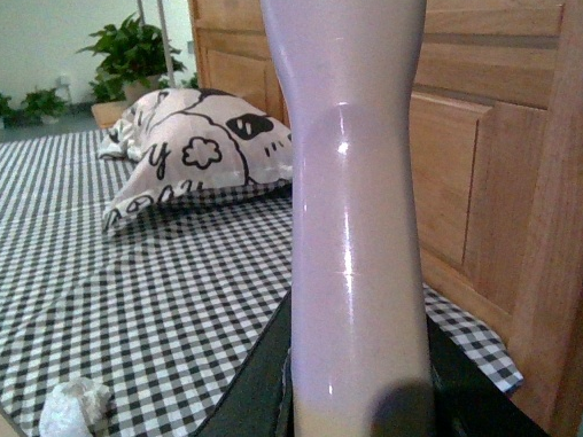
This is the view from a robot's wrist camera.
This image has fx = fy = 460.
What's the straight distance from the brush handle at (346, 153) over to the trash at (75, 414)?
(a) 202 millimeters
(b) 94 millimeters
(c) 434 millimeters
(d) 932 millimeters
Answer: c
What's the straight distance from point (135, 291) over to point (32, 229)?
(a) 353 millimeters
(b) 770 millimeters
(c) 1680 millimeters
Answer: a
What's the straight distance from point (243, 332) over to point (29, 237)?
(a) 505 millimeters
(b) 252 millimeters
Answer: a
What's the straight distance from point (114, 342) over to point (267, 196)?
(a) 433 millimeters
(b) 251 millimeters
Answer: a
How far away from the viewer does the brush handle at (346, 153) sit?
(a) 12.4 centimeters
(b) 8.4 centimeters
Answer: b
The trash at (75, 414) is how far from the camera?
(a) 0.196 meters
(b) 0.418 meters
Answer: b
